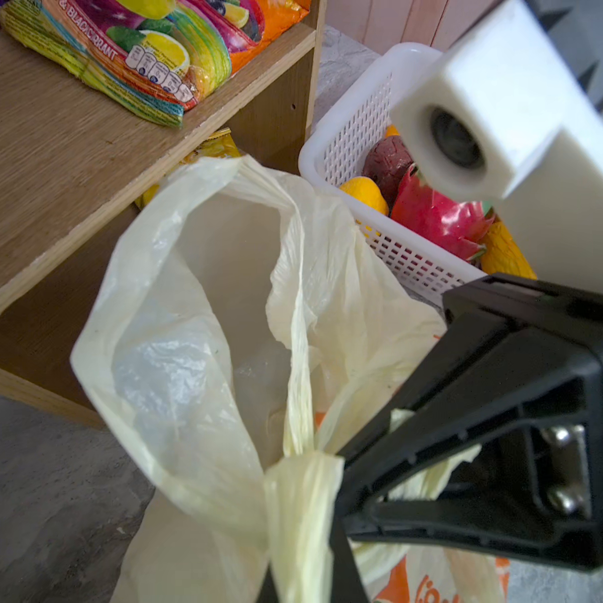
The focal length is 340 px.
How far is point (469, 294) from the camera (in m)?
0.126
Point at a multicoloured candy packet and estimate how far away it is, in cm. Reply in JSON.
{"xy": [157, 53], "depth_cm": 19.3}
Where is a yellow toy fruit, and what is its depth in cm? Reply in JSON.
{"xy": [365, 185], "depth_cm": 35.0}
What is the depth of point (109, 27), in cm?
19.5
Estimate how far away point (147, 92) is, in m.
0.195
